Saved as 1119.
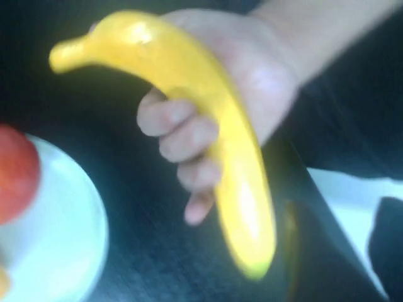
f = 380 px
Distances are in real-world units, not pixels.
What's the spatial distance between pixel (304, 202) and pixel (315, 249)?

45.0 centimeters

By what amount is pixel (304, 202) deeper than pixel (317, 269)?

44.2 centimeters

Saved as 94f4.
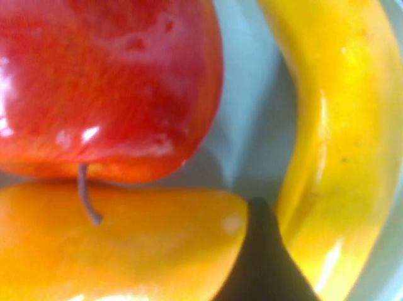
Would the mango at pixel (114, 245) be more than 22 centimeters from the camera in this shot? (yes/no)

no

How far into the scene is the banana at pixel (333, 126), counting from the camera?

9.8 centimeters

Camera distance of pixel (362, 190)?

10.2 centimeters

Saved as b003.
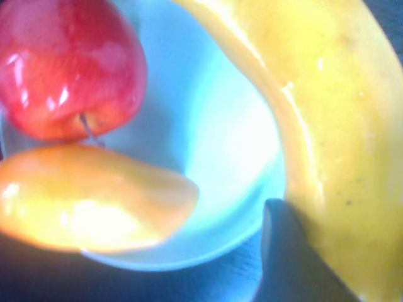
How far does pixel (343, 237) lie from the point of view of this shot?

8.9 centimeters

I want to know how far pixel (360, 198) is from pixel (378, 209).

0.5 centimeters

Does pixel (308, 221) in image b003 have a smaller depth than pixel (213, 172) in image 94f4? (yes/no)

yes

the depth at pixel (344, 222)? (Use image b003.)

9.1 centimeters

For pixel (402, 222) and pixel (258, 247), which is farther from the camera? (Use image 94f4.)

pixel (402, 222)

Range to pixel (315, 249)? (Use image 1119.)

8.6 centimeters

